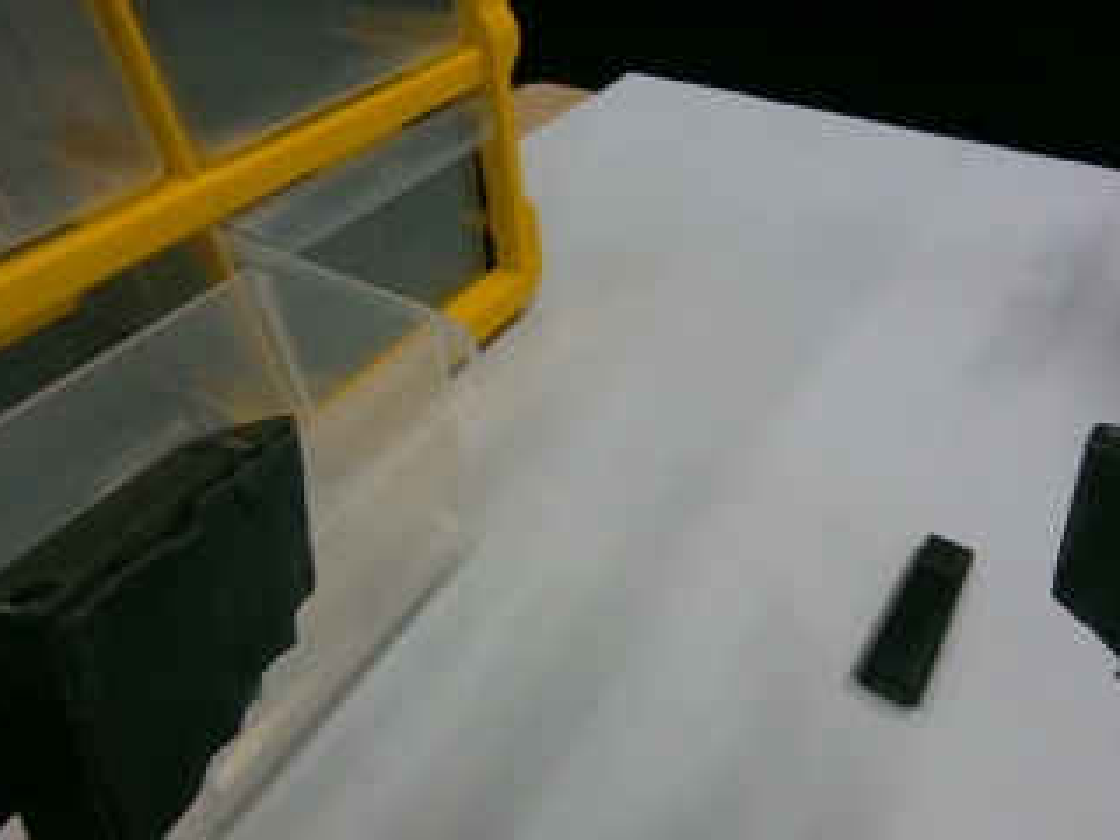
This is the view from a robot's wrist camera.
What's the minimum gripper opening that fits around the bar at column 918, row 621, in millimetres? 18 millimetres
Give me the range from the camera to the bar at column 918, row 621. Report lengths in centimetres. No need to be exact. 23 centimetres
